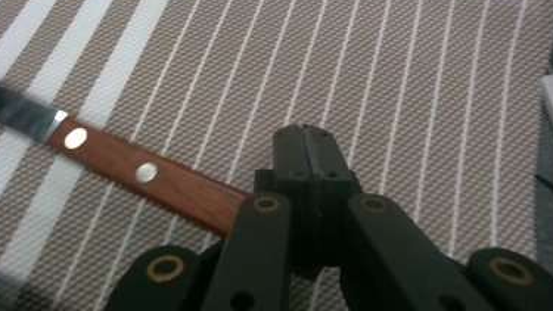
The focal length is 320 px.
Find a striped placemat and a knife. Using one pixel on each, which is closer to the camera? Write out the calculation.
Striped placemat: at (196, 52), depth ≈ 12.7 cm
Knife: at (192, 195), depth ≈ 10.0 cm
Compare the depths: 10.0 < 12.7
Closer to the camera: knife
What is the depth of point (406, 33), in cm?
13.0
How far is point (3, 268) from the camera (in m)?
0.10
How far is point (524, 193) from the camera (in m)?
0.11
